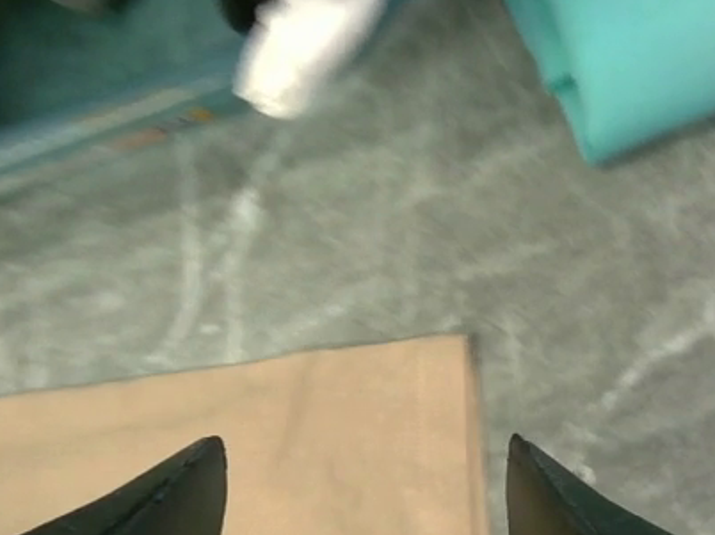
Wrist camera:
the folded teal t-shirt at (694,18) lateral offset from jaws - Right by 11 centimetres
